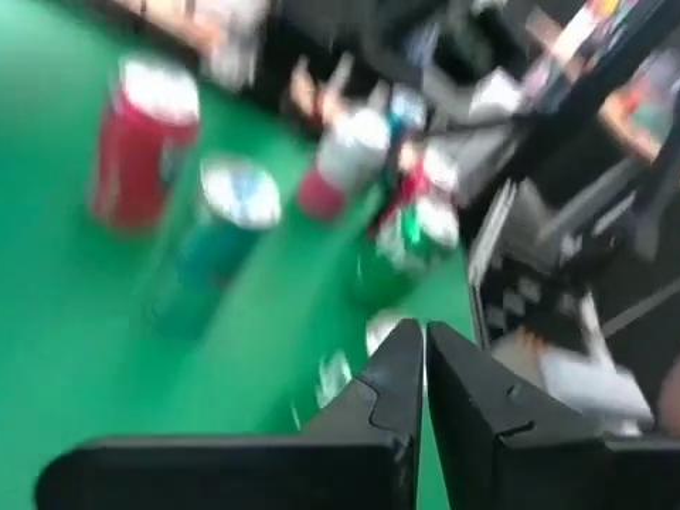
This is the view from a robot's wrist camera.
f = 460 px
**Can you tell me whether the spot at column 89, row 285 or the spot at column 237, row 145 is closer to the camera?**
Between the spot at column 89, row 285 and the spot at column 237, row 145, the one closer to the camera is the spot at column 89, row 285.

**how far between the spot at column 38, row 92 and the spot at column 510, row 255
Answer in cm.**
A string stretched from the spot at column 38, row 92 to the spot at column 510, row 255 would measure 66.4 centimetres.

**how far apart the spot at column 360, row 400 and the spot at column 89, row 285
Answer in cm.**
A string stretched from the spot at column 360, row 400 to the spot at column 89, row 285 would measure 34.3 centimetres.

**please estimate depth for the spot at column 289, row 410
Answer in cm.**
The camera's distance to the spot at column 289, row 410 comes out to 36.6 centimetres.

